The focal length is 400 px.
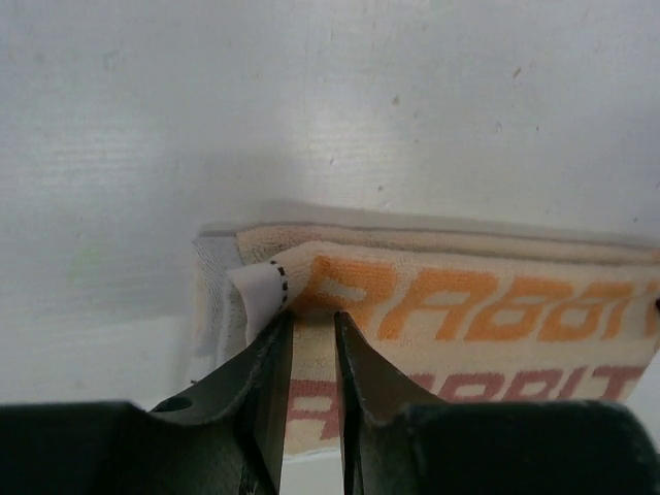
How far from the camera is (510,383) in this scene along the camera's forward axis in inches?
7.71

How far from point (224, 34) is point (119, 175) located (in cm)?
5.2

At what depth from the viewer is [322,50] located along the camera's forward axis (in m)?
0.117

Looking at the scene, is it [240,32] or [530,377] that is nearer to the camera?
[240,32]

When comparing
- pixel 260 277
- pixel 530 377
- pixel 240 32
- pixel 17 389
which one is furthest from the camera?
pixel 530 377

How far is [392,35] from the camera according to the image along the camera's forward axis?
0.393ft

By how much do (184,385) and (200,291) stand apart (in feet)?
0.167

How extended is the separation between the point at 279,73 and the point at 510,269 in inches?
4.72

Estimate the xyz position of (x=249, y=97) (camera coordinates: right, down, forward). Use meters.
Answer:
(-0.026, -0.046, 0.119)

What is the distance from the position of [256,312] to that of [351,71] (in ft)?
0.272

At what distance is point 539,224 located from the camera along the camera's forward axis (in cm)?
17.5

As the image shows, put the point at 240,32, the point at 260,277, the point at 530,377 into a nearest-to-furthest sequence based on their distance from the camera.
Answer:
the point at 240,32 < the point at 260,277 < the point at 530,377

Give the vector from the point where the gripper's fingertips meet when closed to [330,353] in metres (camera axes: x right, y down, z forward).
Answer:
(0.006, 0.017, 0.014)

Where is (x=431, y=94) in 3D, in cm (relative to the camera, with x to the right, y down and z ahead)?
(3.1, -5.2, 13.2)

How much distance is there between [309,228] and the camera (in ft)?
0.481

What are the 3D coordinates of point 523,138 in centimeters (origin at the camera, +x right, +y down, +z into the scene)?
(7.0, -4.2, 15.0)

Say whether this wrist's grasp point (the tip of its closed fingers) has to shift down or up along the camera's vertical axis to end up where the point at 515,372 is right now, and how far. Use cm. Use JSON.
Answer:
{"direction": "down", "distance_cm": 3.5}

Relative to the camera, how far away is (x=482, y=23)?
0.408 feet

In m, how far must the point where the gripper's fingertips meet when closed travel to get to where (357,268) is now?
0.024

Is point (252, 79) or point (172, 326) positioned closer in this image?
point (252, 79)

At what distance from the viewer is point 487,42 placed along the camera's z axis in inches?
5.04

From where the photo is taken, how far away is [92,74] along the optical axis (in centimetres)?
10.6

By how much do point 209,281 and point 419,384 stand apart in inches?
4.05

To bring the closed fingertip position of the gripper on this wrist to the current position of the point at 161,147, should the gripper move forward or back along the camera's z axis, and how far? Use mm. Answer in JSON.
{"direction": "back", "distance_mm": 28}

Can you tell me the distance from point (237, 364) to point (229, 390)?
1.6 cm

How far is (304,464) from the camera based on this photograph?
0.743 feet

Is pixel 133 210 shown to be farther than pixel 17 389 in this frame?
No
